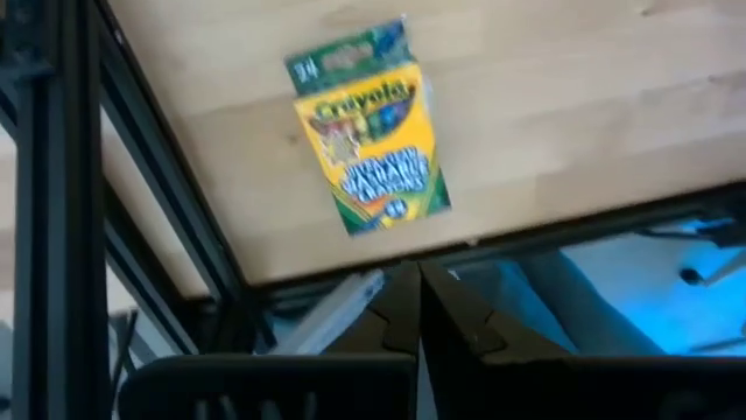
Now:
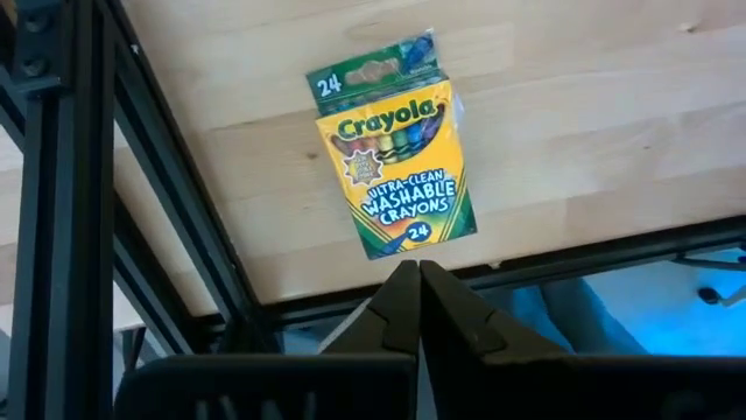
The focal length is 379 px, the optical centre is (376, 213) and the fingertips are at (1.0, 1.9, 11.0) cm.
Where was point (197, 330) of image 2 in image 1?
[189, 311]
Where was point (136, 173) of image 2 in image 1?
[125, 158]
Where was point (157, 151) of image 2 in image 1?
[144, 136]
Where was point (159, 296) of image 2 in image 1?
[150, 278]
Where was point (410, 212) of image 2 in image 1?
[387, 191]
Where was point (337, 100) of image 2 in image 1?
[314, 84]
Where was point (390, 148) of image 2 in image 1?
[365, 129]
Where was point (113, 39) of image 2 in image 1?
[97, 26]
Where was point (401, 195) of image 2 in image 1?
[378, 174]
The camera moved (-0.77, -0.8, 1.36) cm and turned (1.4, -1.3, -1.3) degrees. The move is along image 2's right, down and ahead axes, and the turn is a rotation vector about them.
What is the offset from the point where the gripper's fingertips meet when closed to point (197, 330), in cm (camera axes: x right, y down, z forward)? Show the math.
Same point in image 1: (189, 311)
Lens distortion: small, but the parallax is too slight for a reliable depth
Estimated depth: about 29.1 cm
Right of the camera: about -13.9 cm
Down from the camera: about 9.0 cm
Offset = (right, down, depth) - fingertips = (-13.9, 9.0, 29.1) - (1.0, 1.9, 11.0) = (-14.9, 7.1, 18.1) cm
Is that point where the fingertips would close? no
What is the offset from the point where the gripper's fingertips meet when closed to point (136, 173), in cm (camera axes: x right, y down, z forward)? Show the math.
Same point in image 1: (125, 158)
Lens distortion: small
Without the rotation = (125, 158) rotated by (-1.4, 1.3, 1.3) degrees = (139, 163)
Shift in y = 163 - 173 = -10 px
Pixels from centre = 163 - 213 = -50 px
Depth = (focal length * move down - pixels from centre * move ahead) / shift = (379 * (-0.8) - (-50) * 1.36) / (-10) = (-303.2 - (-68)) / (-10) = -235.2 / (-10) = 23.5 cm
Right of the camera: about -15.0 cm
Down from the camera: about -2.6 cm
Offset = (right, down, depth) - fingertips = (-15.0, -2.6, 23.5) - (1.0, 1.9, 11.0) = (-16.0, -4.5, 12.5) cm
Is that point where the fingertips would close? no
